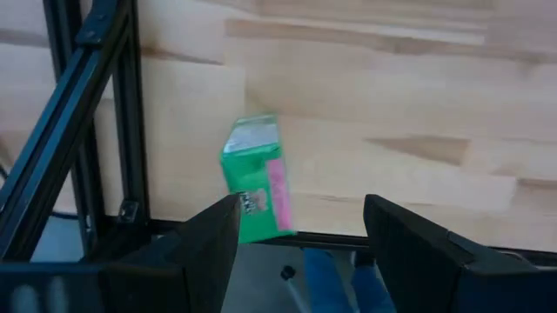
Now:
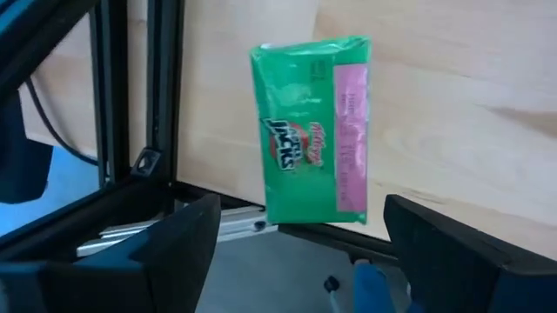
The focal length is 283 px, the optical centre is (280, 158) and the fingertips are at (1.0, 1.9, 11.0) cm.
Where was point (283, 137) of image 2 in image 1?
[244, 198]
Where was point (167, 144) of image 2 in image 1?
[141, 194]
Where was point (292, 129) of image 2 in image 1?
[249, 194]
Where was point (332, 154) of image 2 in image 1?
[271, 203]
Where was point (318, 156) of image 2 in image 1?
[264, 205]
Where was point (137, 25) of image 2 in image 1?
[104, 103]
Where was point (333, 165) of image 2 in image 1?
[272, 208]
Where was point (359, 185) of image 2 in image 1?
[287, 215]
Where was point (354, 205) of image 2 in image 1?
[286, 226]
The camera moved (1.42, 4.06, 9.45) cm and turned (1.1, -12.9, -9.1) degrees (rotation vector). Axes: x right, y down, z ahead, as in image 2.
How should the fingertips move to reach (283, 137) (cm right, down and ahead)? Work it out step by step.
Same point in image 1: (244, 198)
Lens distortion: small
With the camera's turn undone = (244, 198) rotated by (-1.1, 12.9, 9.1) degrees = (301, 202)
Disparity in y = 202 - 137 = 65 px
Pixels from centre = 202 - 158 = 44 px
Depth = (focal length * move down - pixels from centre * move ahead) / disparity = (283 * 4.06 - 44 * 9.45) / 65 = (1148.98 - 415.8) / 65 = 733.18 / 65 = 11.3 cm
Right of the camera = (x - centre x) * depth / focal length = (283 - 280) * 11.3 / 283 = 0.1 cm
Down from the camera = (y - centre y) * depth / focal length = (137 - 158) * 11.3 / 283 = -0.8 cm
Offset = (right, down, depth) - fingertips = (0.1, -0.8, 11.3) - (1.0, 1.9, 11.0) = (-0.9, -2.7, 0.3) cm
Between the fingers? no
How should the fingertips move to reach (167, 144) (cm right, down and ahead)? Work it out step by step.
Same point in image 1: (141, 194)
Lens distortion: small
With the camera's turn undone = (141, 194) rotated by (-1.1, 12.9, 9.1) degrees = (209, 181)
Disparity in x = 209 - 167 = 42 px
Pixels from centre = 209 - 280 = -71 px
Depth = (focal length * move right - pixels from centre * move ahead) / disparity = (283 * 1.42 - (-71) * 9.45) / 42 = (401.86 - (-670.95)) / 42 = 1072.81 / 42 = 25.5 cm
Right of the camera = (x - centre x) * depth / focal length = (167 - 280) * 25.5 / 283 = -10.2 cm
Down from the camera = (y - centre y) * depth / focal length = (144 - 158) * 25.5 / 283 = -1.3 cm
Offset = (right, down, depth) - fingertips = (-10.2, -1.3, 25.5) - (1.0, 1.9, 11.0) = (-11.2, -3.2, 14.5) cm
Between the fingers? no
